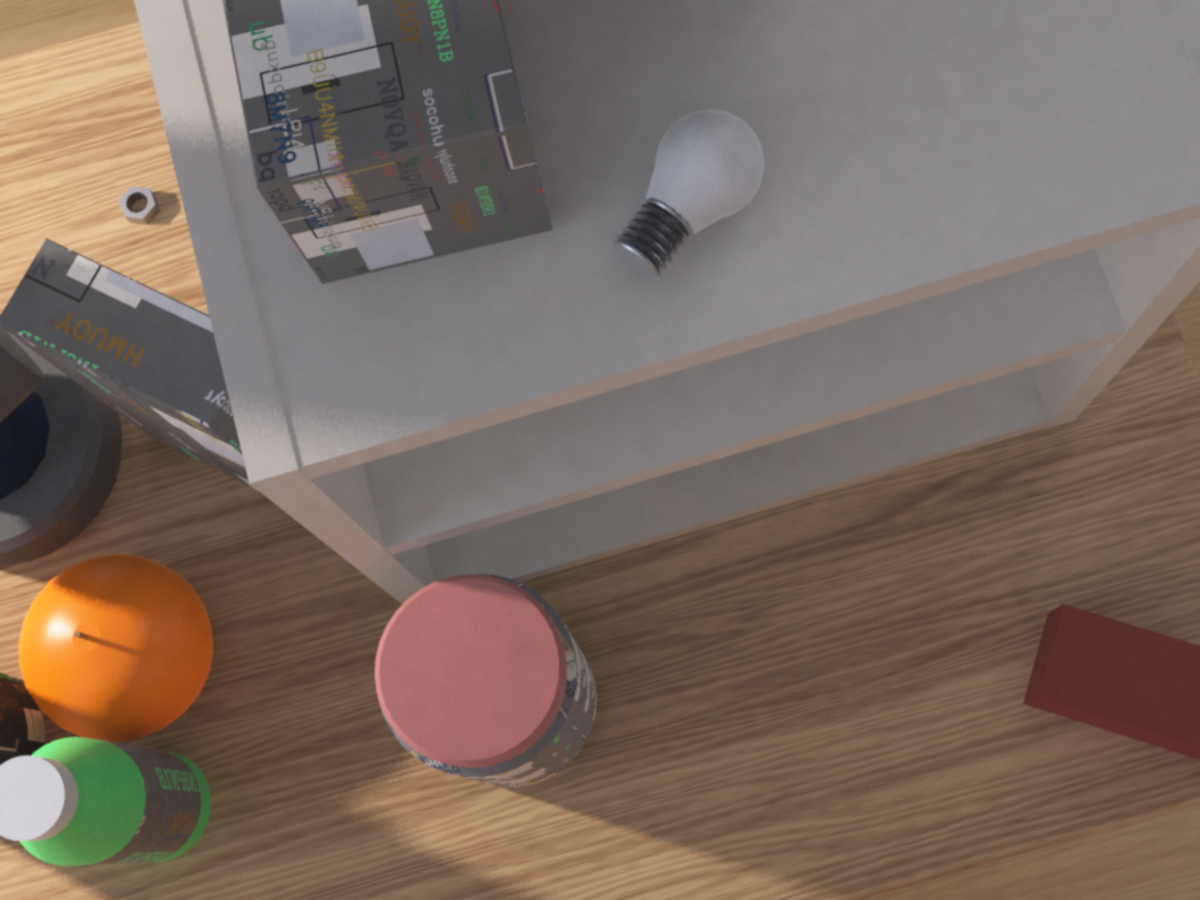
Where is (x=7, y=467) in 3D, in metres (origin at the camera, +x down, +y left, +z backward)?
(0.008, 0.259, -0.705)

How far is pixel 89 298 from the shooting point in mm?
591

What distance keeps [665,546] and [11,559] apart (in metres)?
0.300

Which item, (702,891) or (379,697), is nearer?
(379,697)

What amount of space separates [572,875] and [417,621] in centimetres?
17.9

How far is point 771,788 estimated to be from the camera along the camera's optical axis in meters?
0.712

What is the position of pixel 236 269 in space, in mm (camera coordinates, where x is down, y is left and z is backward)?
(-54, 109, -482)

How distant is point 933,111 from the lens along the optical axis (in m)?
0.481

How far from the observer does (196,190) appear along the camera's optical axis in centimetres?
48.9

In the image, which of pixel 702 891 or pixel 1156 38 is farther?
pixel 702 891

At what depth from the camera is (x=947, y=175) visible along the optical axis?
1.563 ft

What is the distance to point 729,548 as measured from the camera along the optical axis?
738mm

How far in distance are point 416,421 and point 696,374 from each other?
0.164 metres

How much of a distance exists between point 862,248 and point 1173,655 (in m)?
0.304

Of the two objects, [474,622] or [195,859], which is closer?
[474,622]

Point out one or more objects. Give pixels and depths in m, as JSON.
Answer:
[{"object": "bulb", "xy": [692, 187], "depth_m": 0.452}, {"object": "box", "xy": [130, 352], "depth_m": 0.585}]

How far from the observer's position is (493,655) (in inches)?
23.07

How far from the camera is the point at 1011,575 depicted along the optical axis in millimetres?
727
